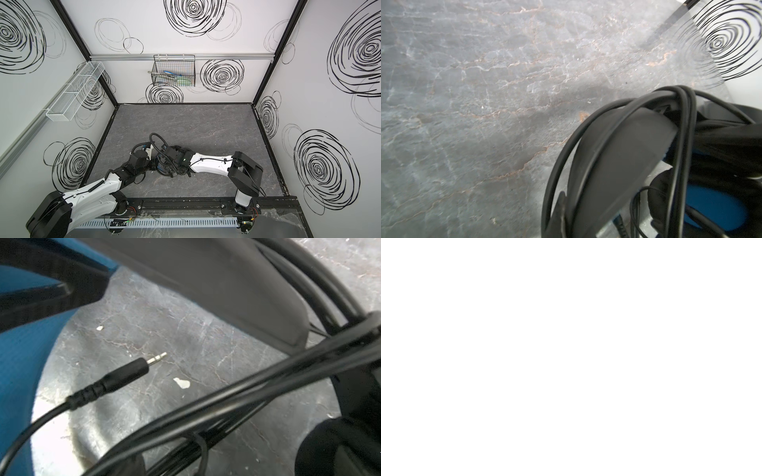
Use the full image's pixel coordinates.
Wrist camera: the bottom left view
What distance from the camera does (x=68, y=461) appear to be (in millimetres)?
171

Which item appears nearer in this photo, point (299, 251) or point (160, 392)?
point (299, 251)

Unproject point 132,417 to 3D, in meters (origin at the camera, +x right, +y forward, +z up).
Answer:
(-0.035, 0.171, -0.036)

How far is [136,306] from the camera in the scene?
17.3cm

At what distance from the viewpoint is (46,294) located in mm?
103

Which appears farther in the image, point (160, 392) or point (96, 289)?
point (160, 392)

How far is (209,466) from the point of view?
17.0cm

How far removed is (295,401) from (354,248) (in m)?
0.133

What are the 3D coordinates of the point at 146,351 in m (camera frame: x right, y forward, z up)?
(-0.028, 0.172, 0.005)

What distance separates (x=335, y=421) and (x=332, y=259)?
14.8 cm

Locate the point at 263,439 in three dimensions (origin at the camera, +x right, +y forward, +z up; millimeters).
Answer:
(53, 169, -54)

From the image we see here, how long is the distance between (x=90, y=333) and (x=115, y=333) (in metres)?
0.015

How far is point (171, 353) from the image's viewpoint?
0.172 metres

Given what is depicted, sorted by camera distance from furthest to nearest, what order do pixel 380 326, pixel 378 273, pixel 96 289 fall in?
pixel 378 273
pixel 96 289
pixel 380 326

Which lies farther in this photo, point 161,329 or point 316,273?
point 161,329

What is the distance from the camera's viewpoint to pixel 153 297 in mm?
173

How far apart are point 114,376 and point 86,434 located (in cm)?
3.7

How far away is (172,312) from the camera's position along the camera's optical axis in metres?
0.172

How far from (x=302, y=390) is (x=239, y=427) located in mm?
53

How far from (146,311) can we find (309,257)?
0.126 meters

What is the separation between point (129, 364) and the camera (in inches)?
6.72

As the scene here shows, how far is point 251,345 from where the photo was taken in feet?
0.561

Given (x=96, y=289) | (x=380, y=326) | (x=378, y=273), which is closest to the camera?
(x=380, y=326)
